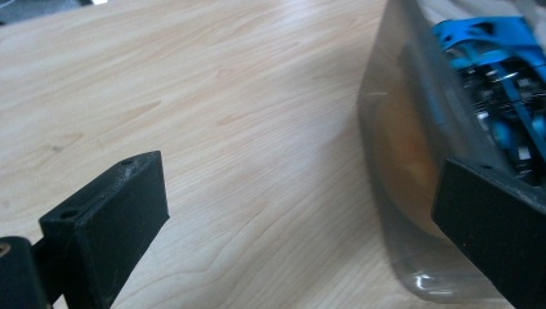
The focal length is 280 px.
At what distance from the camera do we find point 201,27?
0.34 meters

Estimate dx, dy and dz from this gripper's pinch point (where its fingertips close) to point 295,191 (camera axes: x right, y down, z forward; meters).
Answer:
(0.009, 0.022, 0.117)

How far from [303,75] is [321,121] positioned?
0.07m

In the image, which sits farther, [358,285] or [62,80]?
[62,80]

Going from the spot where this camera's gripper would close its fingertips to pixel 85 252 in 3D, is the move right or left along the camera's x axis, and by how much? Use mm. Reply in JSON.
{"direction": "left", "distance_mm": 49}

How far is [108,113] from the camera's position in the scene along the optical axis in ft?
0.85

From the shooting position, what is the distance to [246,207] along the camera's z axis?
0.720 ft

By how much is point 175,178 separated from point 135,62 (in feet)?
0.50

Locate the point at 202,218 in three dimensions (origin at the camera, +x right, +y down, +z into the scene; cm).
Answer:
(-5.4, 4.8, 21.3)

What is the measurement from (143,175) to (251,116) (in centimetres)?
19.6

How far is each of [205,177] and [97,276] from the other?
0.17 metres

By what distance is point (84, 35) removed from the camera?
318mm

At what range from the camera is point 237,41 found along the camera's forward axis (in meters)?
0.33

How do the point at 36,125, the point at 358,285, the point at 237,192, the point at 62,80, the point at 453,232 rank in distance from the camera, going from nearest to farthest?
the point at 453,232 < the point at 358,285 < the point at 237,192 < the point at 36,125 < the point at 62,80

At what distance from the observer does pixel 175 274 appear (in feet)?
0.62

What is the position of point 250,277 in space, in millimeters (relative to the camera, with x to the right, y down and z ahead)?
(-16, 85, 193)

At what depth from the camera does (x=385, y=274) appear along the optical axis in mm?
200

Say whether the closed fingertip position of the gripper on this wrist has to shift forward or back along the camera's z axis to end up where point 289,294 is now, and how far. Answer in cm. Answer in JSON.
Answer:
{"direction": "forward", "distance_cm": 7.5}

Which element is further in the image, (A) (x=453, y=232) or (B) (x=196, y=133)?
(B) (x=196, y=133)

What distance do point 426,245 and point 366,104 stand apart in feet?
0.46

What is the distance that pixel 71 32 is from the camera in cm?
31.8

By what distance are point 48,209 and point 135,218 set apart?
189 millimetres

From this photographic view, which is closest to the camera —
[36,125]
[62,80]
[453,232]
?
[453,232]

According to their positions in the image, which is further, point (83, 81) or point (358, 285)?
point (83, 81)

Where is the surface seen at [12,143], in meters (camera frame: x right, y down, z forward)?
(-0.222, -0.010, 0.236)

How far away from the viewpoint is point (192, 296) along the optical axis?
0.604 feet

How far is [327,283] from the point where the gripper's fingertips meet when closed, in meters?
0.12
